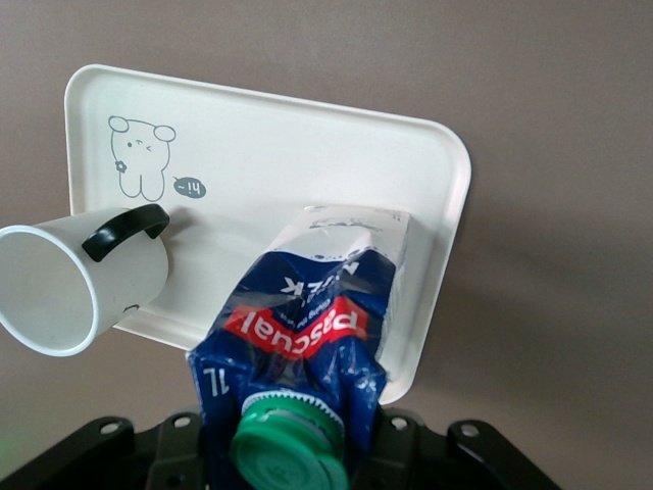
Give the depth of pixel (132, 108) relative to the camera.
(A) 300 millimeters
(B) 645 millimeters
(A) 300 millimeters
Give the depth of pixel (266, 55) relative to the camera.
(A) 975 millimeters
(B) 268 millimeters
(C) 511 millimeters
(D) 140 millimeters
(B) 268 millimeters
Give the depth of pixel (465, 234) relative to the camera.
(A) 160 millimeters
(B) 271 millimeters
(B) 271 millimeters
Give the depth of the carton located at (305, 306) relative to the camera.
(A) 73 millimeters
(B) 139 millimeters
(B) 139 millimeters
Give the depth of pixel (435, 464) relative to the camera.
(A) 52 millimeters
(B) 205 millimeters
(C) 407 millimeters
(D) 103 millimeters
(D) 103 millimeters
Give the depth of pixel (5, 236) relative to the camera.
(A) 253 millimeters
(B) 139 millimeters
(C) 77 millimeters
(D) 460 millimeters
(A) 253 millimeters
